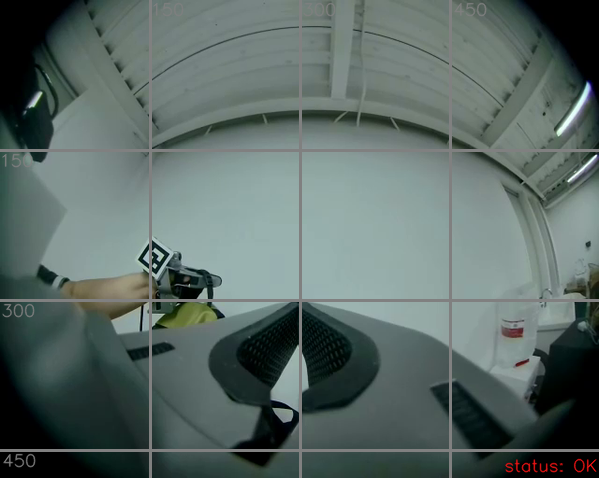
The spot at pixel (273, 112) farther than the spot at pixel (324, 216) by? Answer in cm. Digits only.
24.9
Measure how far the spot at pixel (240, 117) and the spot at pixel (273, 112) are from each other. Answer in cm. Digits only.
26.1
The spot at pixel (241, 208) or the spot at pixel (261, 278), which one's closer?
spot at pixel (261, 278)
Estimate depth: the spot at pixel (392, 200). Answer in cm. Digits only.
63.6
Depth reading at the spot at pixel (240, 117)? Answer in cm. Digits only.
82.2
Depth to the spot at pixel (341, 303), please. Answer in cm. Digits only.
49.4
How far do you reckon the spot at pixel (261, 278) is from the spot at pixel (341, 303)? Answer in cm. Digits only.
33.2
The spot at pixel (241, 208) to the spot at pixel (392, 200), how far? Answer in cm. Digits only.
76.5
